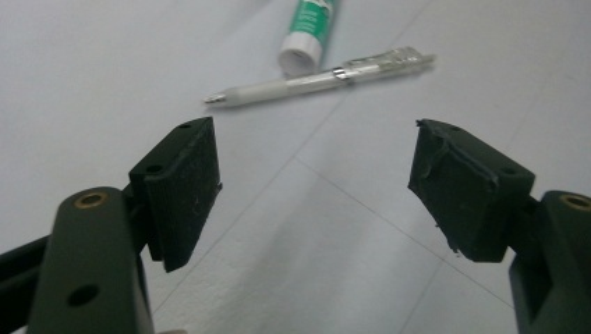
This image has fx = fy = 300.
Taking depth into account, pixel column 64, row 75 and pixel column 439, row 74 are 258 mm apart.
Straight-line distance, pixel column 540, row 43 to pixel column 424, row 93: 89 mm.
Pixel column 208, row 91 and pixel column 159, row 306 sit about 130 mm from each other.
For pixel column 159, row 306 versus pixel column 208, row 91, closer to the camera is pixel column 159, row 306.
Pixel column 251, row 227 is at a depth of 158 mm.
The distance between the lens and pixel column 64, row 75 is 215 mm.
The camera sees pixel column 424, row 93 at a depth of 186 mm.
